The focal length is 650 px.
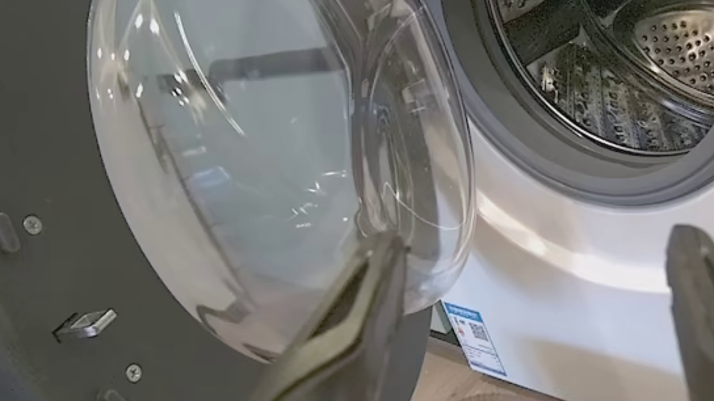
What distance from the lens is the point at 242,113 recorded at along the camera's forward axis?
36.8cm

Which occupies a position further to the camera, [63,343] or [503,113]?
[503,113]

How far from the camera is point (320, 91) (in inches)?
15.83

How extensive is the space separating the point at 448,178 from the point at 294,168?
0.12 meters

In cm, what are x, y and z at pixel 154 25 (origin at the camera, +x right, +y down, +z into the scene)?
(-9.4, -8.5, 33.5)

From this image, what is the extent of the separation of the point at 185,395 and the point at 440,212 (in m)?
0.20

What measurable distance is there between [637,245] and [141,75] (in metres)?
0.42

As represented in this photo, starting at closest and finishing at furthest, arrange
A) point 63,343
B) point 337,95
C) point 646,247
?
1. point 63,343
2. point 337,95
3. point 646,247

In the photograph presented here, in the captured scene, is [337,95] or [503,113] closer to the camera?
[337,95]

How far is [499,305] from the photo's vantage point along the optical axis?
732 millimetres

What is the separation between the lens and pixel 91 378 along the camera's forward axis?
28.4 cm

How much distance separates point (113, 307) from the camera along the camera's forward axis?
300 mm

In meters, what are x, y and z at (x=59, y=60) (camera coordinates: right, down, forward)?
(-0.120, -0.059, 0.301)

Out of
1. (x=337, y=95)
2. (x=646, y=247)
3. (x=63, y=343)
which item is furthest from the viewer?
(x=646, y=247)

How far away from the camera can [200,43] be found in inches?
13.87

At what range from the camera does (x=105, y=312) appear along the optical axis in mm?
296

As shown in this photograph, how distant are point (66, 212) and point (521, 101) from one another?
1.399 ft

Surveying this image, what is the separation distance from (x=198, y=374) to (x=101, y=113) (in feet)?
0.41

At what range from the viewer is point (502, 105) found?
59.4 centimetres

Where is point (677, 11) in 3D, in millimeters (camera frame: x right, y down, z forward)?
(342, -206, 631)

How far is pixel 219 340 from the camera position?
340 mm

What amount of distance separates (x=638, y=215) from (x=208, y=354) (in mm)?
365
